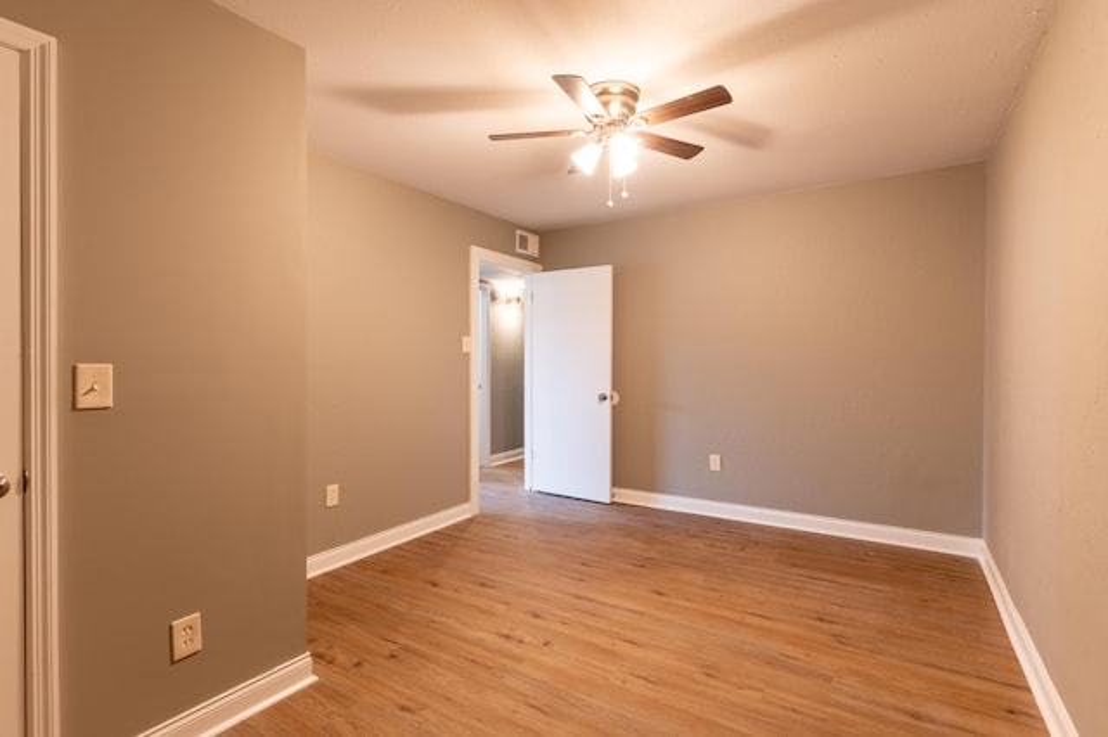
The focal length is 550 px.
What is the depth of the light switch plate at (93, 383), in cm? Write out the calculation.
Edges: (93, 363), (93, 410)
Actual size ≈ 12.8 cm
Apparent size = 410 − 363 = 47 px
Depth = focal length × actual size / apparent size = 550 × 12.8 / 47 = 149.8 cm
